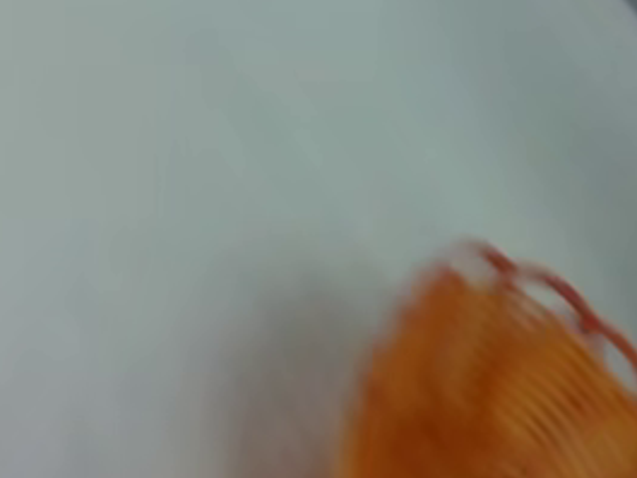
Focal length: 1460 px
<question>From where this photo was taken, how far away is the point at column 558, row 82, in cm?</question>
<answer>about 70.0cm</answer>
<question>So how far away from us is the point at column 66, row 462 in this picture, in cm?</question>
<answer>about 35.7cm</answer>
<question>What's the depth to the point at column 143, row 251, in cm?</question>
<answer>about 41.8cm</answer>
